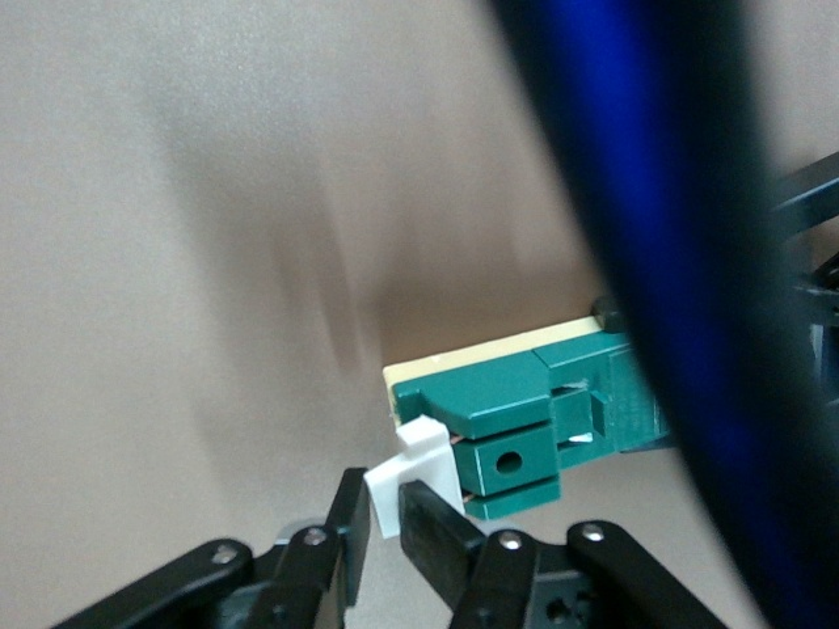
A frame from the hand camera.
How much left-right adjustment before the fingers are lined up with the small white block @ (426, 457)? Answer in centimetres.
1.2 centimetres to the right
